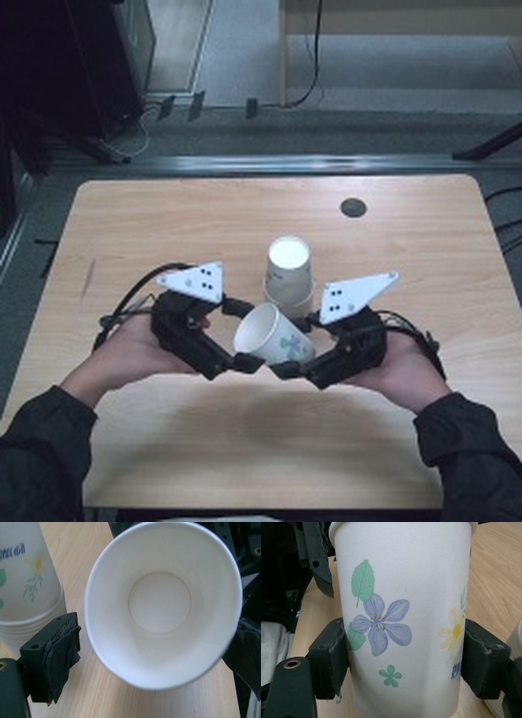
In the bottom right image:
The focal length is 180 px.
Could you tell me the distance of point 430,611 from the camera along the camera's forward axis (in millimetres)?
62

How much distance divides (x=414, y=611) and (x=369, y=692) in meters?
0.040

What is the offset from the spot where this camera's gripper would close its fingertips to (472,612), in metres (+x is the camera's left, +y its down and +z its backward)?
(-0.122, -0.019, -0.170)

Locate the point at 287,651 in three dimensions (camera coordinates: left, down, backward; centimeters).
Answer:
(17.8, 5.4, -29.6)

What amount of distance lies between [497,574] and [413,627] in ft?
1.136

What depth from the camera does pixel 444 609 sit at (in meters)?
0.064

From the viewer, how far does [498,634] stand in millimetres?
249

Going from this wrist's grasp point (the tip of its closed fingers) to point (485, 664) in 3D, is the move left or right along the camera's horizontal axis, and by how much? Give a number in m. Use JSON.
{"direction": "right", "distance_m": 0.030}

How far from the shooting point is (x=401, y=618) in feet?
0.204

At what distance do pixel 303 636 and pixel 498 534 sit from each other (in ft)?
1.611

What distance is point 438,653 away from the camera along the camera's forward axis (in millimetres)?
67

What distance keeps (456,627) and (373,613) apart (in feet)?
0.107

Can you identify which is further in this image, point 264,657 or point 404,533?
point 264,657

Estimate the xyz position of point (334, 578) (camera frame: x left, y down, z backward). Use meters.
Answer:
(0.129, -0.093, -0.394)

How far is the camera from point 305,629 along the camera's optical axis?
0.300 meters

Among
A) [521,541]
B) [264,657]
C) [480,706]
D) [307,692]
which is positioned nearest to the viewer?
[307,692]

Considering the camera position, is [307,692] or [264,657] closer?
[307,692]

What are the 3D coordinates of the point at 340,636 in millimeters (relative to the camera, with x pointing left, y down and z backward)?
(21, 7, -74)

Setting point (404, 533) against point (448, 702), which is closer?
point (404, 533)

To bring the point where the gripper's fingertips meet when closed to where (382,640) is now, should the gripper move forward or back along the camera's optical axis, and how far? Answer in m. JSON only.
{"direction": "back", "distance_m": 0.047}

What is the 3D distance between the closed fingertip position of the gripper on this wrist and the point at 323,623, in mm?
228

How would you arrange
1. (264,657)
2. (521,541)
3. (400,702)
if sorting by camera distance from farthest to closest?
1. (521,541)
2. (264,657)
3. (400,702)

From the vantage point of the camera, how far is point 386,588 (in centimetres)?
6.1

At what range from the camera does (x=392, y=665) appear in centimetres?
6.7

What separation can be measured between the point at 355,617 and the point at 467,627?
51 mm

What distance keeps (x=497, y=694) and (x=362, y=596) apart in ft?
0.213

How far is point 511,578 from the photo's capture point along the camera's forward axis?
12.76 inches
